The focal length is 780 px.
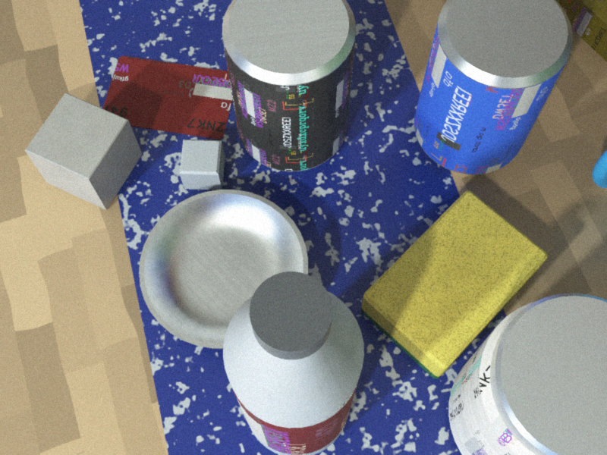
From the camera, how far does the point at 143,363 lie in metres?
0.463

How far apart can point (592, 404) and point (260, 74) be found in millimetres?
231

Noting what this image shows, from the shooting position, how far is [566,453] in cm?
33.3

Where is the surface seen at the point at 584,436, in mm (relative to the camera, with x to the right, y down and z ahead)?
(122, 91, 336)

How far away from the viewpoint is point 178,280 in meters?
0.479

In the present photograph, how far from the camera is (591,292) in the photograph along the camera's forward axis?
480 millimetres

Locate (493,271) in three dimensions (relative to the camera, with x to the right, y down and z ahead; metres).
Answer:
(0.111, 0.025, 0.453)

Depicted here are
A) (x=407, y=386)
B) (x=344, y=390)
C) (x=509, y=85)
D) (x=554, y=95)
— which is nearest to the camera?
(x=344, y=390)

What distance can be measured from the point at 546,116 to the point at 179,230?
0.259 meters

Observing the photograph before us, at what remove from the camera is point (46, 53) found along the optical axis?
1.805 ft

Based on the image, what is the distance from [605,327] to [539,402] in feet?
0.157

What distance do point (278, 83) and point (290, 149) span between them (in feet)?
0.234

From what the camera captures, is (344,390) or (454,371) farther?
(454,371)

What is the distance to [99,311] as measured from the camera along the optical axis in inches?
18.75

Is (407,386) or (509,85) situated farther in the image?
(407,386)

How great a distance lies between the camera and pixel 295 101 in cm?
42.9

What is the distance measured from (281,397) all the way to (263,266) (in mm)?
179

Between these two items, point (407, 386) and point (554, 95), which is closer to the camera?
point (407, 386)

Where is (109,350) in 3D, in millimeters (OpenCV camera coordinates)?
(-117, 74, 467)

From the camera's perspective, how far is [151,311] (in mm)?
455

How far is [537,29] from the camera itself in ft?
1.385

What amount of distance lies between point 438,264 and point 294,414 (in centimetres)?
16.9

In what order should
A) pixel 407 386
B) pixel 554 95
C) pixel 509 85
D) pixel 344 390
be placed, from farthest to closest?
pixel 554 95 > pixel 407 386 > pixel 509 85 > pixel 344 390
